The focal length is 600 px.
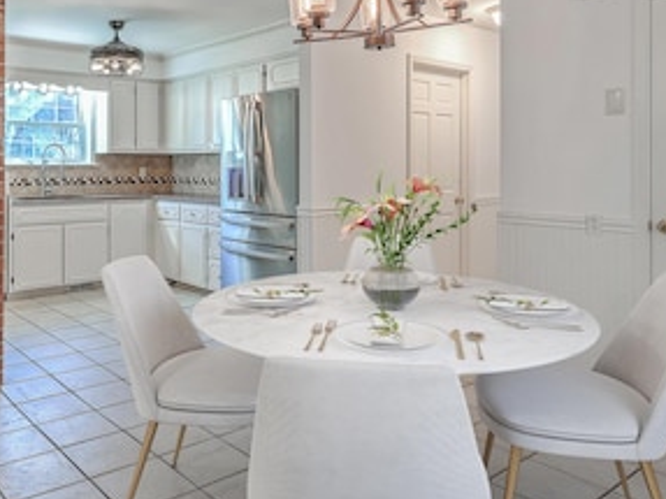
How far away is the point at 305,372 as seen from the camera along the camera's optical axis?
1.17 meters

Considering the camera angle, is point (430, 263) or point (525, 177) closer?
point (430, 263)

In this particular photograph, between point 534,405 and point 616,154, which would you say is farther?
point 616,154

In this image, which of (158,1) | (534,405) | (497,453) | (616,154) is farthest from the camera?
(158,1)

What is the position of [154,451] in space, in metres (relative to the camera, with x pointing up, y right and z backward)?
(-0.81, -0.75, -2.51)

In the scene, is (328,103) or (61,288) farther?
(61,288)

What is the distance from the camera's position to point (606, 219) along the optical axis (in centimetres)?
334

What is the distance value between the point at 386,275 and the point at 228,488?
981 mm

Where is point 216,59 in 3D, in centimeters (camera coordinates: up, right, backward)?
(173, -106, -521)

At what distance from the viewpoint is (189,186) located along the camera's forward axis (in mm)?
6224

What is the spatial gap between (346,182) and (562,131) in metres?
1.34

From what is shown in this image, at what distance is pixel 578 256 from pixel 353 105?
162 centimetres

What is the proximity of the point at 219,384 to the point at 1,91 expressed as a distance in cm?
193

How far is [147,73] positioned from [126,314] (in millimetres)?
4415

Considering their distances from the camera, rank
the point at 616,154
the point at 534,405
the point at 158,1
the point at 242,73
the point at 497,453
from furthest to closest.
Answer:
the point at 242,73 > the point at 158,1 > the point at 616,154 > the point at 497,453 > the point at 534,405

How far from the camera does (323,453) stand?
1215mm

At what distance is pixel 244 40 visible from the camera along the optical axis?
4949mm

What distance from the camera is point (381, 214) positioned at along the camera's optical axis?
1.99 meters

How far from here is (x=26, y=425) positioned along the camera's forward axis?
260cm

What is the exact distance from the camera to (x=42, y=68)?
4980mm

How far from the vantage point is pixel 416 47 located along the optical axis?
177 inches

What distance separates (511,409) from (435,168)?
3.13m

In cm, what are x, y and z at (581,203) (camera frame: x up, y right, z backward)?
(27, 122, -341)
